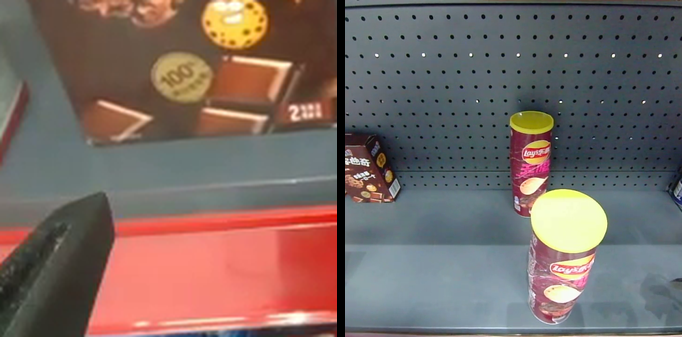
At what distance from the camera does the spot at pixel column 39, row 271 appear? 10.9 cm
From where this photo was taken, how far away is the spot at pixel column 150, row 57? 21.7 cm
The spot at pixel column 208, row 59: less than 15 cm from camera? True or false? False
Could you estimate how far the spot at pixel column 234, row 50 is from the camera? 21.3 cm
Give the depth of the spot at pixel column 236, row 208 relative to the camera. 22.1 cm
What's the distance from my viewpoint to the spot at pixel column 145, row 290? 22.2 cm
